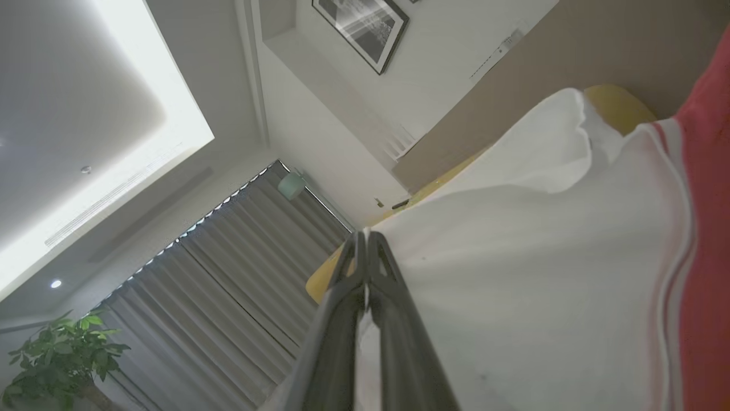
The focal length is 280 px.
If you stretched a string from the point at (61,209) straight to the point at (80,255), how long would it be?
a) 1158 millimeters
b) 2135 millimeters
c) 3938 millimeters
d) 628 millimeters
d
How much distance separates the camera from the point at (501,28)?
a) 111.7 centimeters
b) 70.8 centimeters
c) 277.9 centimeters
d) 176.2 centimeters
a
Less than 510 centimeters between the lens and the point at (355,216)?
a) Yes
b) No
a
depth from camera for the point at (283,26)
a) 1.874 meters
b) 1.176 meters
a
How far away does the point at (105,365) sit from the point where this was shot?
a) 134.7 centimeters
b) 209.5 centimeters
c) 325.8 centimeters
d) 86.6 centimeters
b
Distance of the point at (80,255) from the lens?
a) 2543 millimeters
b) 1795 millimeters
a
